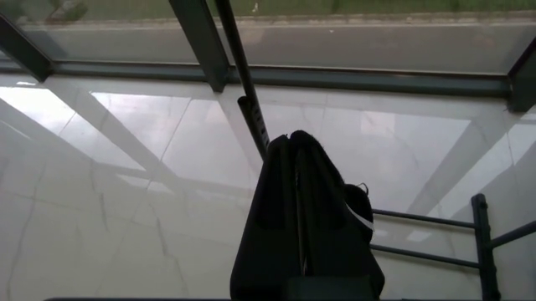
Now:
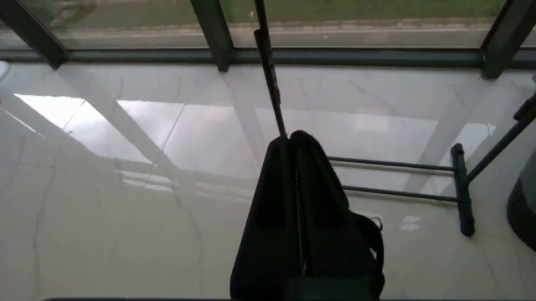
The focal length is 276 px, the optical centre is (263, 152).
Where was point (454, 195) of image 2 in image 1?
[475, 259]
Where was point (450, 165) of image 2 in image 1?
[471, 220]
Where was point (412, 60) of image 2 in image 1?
[428, 87]
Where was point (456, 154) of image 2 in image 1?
[478, 207]
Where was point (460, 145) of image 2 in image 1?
[482, 196]
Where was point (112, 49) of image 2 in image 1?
[100, 62]
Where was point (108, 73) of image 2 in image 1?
[96, 89]
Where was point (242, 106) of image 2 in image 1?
[237, 134]
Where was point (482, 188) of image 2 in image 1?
[508, 249]
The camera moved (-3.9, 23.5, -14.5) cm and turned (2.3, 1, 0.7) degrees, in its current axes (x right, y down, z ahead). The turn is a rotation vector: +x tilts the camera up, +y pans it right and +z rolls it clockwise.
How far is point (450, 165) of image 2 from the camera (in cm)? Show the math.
Match in image 1: (471, 220)
Lens distortion: small
Without the rotation = (471, 220) rotated by (-2.3, -1, -0.7) degrees = (467, 228)
Parallax in y = 228 − 165 = 63 px
Pixels from centre = 228 − 152 = 76 px
Depth = (focal length × move down − pixels from centre × move ahead) / parallax = (276 × 23.5 − 76 × (-14.5)) / 63 = (6486 − (-1102)) / 63 = 7588 / 63 = 120.4 cm
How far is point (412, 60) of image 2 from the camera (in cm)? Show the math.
Match in image 1: (428, 87)
Lens distortion: small
Without the rotation = (428, 87) rotated by (-2.3, -1, -0.7) degrees = (419, 97)
Parallax in y = 97 − 60 = 37 px
Pixels from centre = 97 − 152 = -55 px
Depth = (focal length × move down − pixels from centre × move ahead) / parallax = (276 × 23.5 − (-55) × (-14.5)) / 37 = (6486 − 797.5) / 37 = 5688.5 / 37 = 153.7 cm
